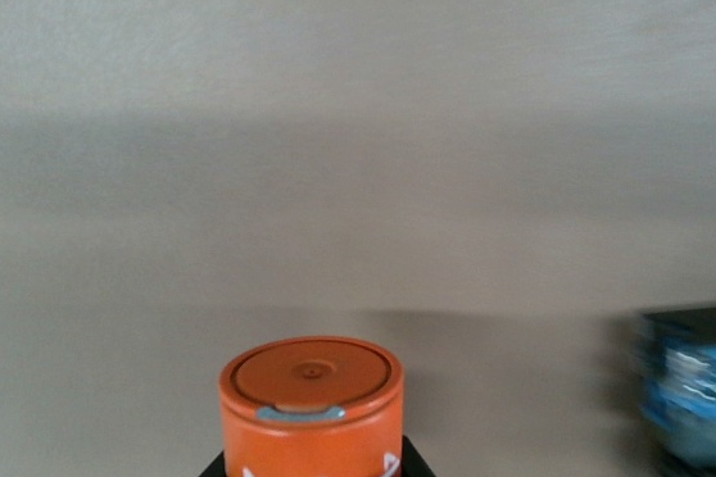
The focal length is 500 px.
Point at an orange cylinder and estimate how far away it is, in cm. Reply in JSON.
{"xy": [312, 404], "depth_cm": 10.1}
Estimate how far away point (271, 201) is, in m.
0.162
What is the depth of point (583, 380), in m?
0.175
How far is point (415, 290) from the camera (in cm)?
16.8
